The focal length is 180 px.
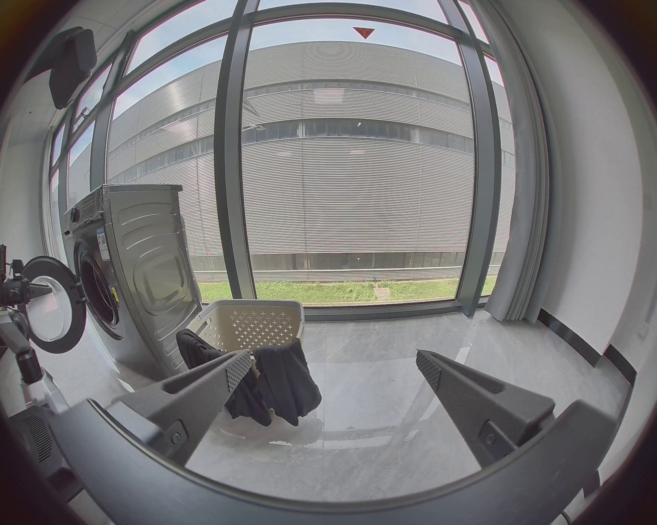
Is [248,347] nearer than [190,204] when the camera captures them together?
Yes

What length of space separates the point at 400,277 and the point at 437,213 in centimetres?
46.0

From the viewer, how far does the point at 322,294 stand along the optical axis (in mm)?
1119

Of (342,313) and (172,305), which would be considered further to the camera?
(342,313)

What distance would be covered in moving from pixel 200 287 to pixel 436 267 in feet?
5.349

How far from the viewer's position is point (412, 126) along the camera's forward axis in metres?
0.778

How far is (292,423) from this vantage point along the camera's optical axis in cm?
42.2

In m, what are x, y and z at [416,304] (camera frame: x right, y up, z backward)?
(0.610, -0.288, -1.148)

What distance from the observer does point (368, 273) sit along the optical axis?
1077 millimetres

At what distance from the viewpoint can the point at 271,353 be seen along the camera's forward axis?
407 millimetres

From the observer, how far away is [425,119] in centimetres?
75.8

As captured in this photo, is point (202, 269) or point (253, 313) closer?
point (253, 313)

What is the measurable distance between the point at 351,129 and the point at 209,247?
1.083 meters

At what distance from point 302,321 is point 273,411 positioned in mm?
387

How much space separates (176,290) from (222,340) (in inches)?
12.45

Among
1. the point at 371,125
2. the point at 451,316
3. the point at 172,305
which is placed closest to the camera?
the point at 172,305

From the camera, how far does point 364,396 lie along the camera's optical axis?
59.4 centimetres

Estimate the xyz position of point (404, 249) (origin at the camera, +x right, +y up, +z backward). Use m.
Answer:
(0.462, 0.081, -1.026)

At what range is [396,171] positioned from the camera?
2.862 ft

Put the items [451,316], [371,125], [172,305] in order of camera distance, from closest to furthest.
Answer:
1. [172,305]
2. [371,125]
3. [451,316]

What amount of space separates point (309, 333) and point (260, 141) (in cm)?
109.8

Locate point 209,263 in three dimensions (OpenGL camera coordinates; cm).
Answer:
(-78.1, -0.6, -104.1)

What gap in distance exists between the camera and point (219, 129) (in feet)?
2.174
